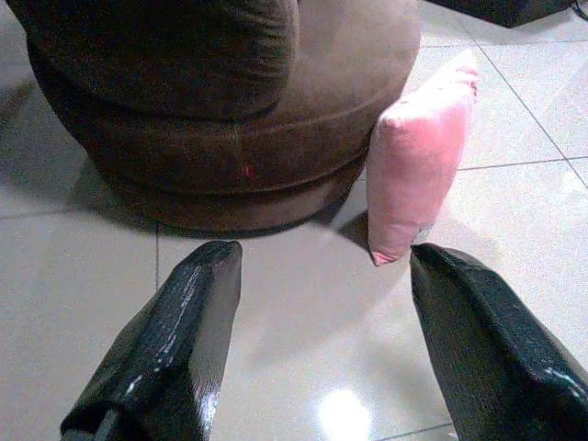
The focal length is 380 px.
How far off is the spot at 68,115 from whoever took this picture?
~62.5 cm
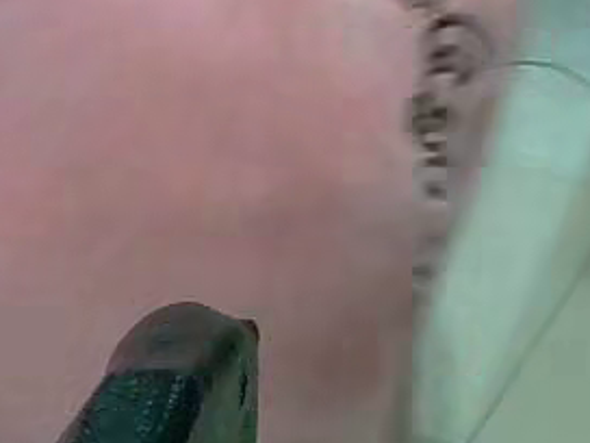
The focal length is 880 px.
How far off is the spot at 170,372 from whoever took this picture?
~7.6 cm
